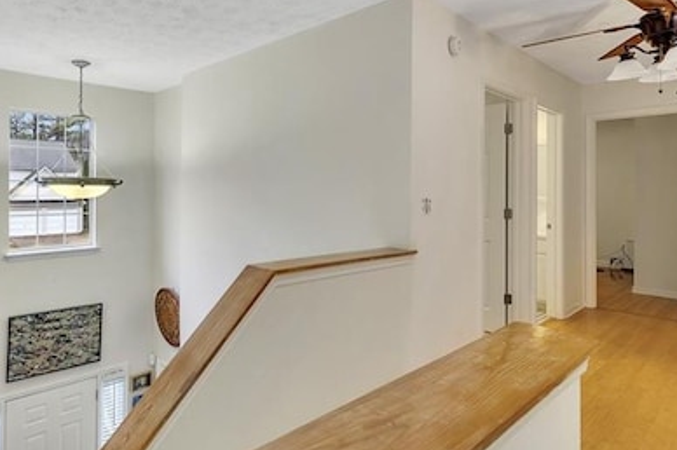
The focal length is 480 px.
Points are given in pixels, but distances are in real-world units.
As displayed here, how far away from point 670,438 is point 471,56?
2.40 m

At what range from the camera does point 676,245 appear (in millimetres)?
6320

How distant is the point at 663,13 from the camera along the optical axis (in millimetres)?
2618

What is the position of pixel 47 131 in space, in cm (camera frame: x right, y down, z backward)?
(-298, -95, -440)

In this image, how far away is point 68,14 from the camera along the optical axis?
275 cm

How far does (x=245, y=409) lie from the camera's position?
6.58 ft

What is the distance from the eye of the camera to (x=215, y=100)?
4.17 metres

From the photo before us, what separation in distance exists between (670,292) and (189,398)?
627 cm

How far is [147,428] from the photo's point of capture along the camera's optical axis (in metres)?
1.71

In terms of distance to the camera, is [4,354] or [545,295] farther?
[545,295]

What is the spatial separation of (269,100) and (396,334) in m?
2.01

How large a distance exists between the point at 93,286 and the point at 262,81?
9.61 ft

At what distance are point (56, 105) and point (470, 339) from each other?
14.0ft

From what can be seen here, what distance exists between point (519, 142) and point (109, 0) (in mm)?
3338

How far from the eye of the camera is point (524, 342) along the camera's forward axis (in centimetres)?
143

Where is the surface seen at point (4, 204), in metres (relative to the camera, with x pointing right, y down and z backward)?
(-3.19, -0.18, -4.07)

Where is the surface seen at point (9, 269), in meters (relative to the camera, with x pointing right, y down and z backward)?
(-3.15, 0.44, -4.14)

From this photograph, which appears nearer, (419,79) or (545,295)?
(419,79)

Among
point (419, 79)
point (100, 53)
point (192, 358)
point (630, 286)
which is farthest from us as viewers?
point (630, 286)

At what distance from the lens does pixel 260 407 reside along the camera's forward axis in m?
2.07

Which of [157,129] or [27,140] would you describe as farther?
[157,129]

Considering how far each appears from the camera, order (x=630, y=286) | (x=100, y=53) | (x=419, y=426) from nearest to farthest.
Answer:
(x=419, y=426), (x=100, y=53), (x=630, y=286)

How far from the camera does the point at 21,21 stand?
2.80 meters
